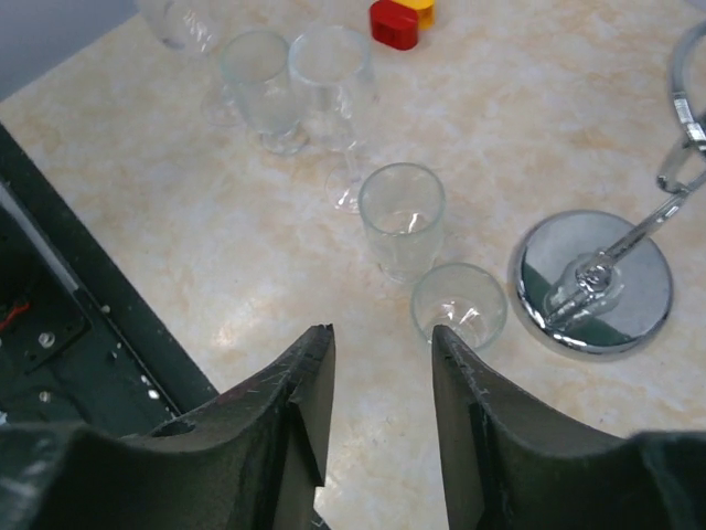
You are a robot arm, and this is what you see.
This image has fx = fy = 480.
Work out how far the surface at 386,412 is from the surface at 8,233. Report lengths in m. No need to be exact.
Looks like 0.43 metres.
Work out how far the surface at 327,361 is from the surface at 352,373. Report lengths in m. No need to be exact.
Looks like 0.32 metres.
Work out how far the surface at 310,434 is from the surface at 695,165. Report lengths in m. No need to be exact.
Looks like 0.54 metres.
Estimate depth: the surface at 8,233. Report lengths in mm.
Maybe 521 millimetres.
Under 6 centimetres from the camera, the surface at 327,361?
nope
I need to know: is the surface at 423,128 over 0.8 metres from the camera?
nope
